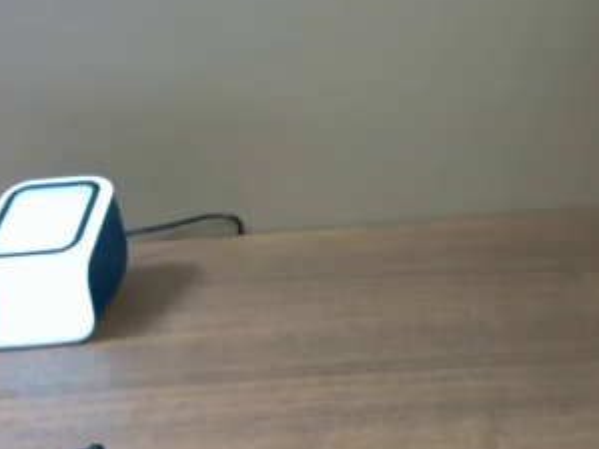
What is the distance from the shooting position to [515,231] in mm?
577

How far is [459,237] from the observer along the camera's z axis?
58.0 cm

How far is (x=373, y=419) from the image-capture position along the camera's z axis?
0.376 meters

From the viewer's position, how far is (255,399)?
16.15 inches

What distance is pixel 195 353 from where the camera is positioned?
0.469 m

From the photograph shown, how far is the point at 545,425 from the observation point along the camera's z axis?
345 millimetres

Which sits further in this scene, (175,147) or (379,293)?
(175,147)

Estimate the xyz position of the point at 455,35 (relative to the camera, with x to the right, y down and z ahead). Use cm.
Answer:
(13.8, -16.6, 56.0)

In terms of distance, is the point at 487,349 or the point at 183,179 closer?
the point at 487,349

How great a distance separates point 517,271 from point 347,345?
0.534 feet

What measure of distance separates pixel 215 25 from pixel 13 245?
0.236 m

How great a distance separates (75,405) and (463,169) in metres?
0.381

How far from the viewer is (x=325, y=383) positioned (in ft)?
1.356

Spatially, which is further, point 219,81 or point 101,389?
point 219,81

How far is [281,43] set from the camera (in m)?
0.578

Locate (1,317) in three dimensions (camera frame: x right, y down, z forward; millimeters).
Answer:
(-204, 66, 499)

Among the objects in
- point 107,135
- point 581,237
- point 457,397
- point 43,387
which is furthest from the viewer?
point 107,135

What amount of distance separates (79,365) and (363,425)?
0.214 metres

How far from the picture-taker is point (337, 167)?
62.0 cm

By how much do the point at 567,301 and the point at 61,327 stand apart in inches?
14.50

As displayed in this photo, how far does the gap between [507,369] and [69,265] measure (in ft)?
1.015

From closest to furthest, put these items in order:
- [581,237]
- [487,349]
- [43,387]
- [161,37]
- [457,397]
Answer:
1. [457,397]
2. [487,349]
3. [43,387]
4. [581,237]
5. [161,37]

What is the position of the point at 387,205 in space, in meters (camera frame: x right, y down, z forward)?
(0.087, -0.019, 0.631)
